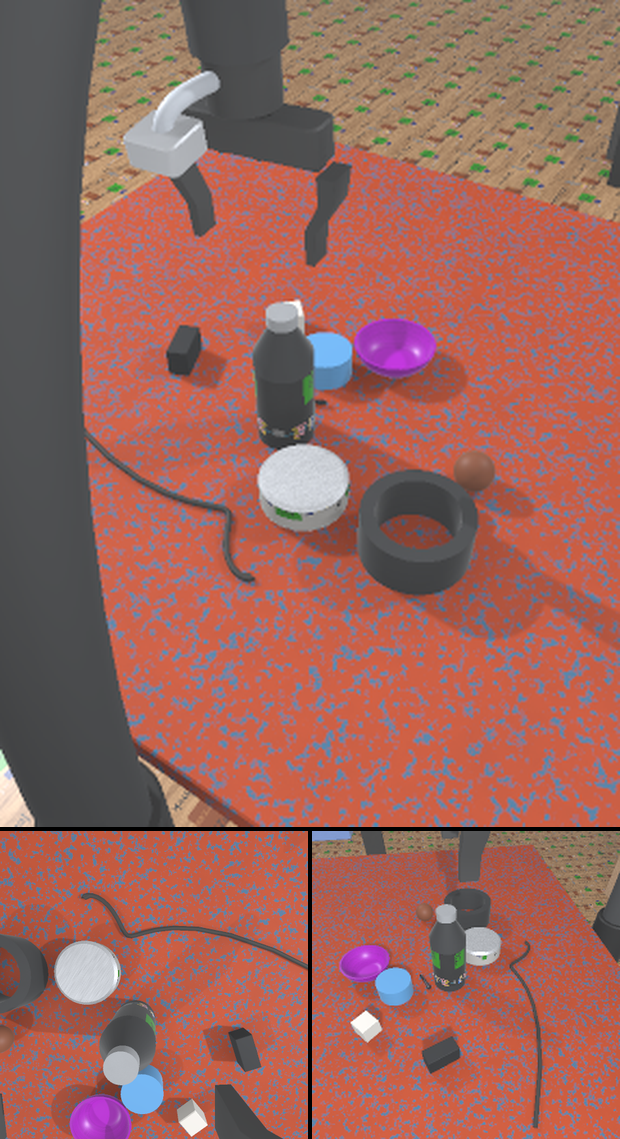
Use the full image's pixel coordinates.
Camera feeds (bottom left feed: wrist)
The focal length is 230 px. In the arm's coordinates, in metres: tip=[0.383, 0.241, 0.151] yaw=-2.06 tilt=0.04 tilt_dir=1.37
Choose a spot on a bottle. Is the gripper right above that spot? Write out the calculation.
Bottle: at (128, 1042)
Going straight down, the gripper lands at: (132, 1034)
Error right in the image ≈ -0.002 m
Error up in the image ≈ -0.005 m
Image right, in the arm's axes = (cos(yaw), sin(yaw)) = (cos(-2.06), sin(-2.06)) = (-0.470, -0.883)
Image up, in the arm's axes = (-sin(yaw), cos(yaw)) = (0.883, -0.470)
Move = error right × image right + error up × image up = -0.002 × (-0.470, -0.883) + (-0.005) × (0.883, -0.470) = (-0.003, 0.004) m
Target = tip + move = (0.383, 0.241) + (-0.003, 0.004) = (0.380, 0.245) m
Distance to move = √((-0.003)² + 0.004²) = 0.005 m
Lined up (within 0.02 m)? 0.005 < 0.02, so yes
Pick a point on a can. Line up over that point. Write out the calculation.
Can: at (87, 972)
Going straight down, the gripper lands at: (132, 1034)
Error right in the image ≈ -0.065 m
Error up in the image ≈ 0.056 m
Image right, in the arm's axes = (cos(yaw), sin(yaw)) = (cos(-2.06), sin(-2.06)) = (-0.470, -0.883)
Image up, in the arm's axes = (-sin(yaw), cos(yaw)) = (0.883, -0.470)
Move = error right × image right + error up × image up = -0.065 × (-0.470, -0.883) + 0.056 × (0.883, -0.470) = (0.080, 0.031) m
Target = tip + move = (0.383, 0.241) + (0.080, 0.031) = (0.463, 0.272) m
Distance to move = √(0.080² + 0.031²) = 0.086 m
Already lined up (within 0.02 m)? 0.086 ≥ 0.02, so no
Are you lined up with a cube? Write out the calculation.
Cube: at (191, 1117)
Going straight down, the gripper lands at: (132, 1034)
Error right in the image ≈ 0.071 m
Error up in the image ≈ -0.158 m
Image right, in the arm's axes = (cos(yaw), sin(yaw)) = (cos(-2.06), sin(-2.06)) = (-0.470, -0.883)
Image up, in the arm's axes = (-sin(yaw), cos(yaw)) = (0.883, -0.470)
Move = error right × image right + error up × image up = 0.071 × (-0.470, -0.883) + (-0.158) × (0.883, -0.470) = (-0.173, 0.012) m
Target = tip + move = (0.383, 0.241) + (-0.173, 0.012) = (0.210, 0.253) m
Distance to move = √((-0.173)² + 0.012²) = 0.173 m
Lined up (within 0.02 m)? 0.173 ≥ 0.02, so no
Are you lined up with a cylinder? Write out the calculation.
Cylinder: at (143, 1091)
Going straight down, the gripper lands at: (132, 1034)
Error right in the image ≈ 0.003 m
Error up in the image ≈ -0.115 m
Image right, in the arm's axes = (cos(yaw), sin(yaw)) = (cos(-2.06), sin(-2.06)) = (-0.470, -0.883)
Image up, in the arm's axes = (-sin(yaw), cos(yaw)) = (0.883, -0.470)
Move = error right × image right + error up × image up = 0.003 × (-0.470, -0.883) + (-0.115) × (0.883, -0.470) = (-0.103, 0.051) m
Target = tip + move = (0.383, 0.241) + (-0.103, 0.051) = (0.280, 0.292) m
Distance to move = √((-0.103)² + 0.051²) = 0.115 m
Lined up (within 0.02 m)? 0.115 ≥ 0.02, so no
